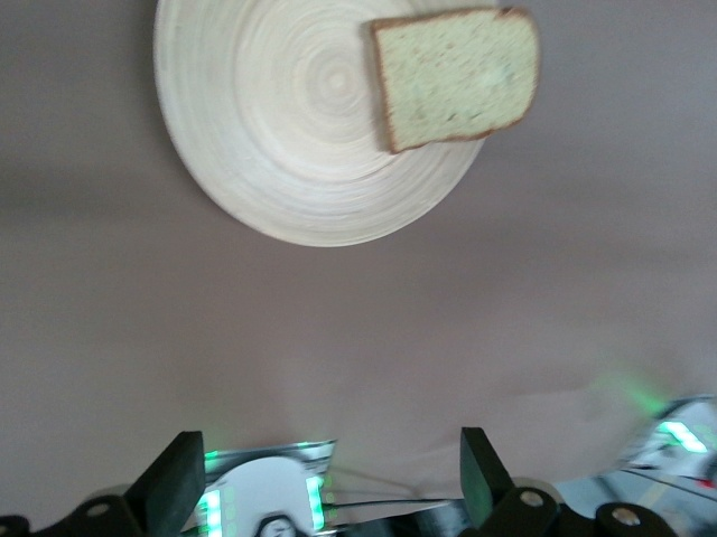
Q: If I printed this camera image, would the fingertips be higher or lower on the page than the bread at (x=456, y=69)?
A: Lower.
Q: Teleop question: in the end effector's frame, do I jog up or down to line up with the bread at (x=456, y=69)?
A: Up.
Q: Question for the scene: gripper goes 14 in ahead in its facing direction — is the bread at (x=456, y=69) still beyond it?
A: No.
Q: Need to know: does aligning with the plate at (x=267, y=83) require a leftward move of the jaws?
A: Yes.
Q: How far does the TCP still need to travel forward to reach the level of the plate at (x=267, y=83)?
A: About 9.0 in.
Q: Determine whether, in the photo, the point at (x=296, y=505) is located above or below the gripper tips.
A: Below.
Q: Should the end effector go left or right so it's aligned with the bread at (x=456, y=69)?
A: Right.
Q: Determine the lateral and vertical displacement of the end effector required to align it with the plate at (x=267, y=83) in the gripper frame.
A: 2.8 in to the left; 8.2 in up.
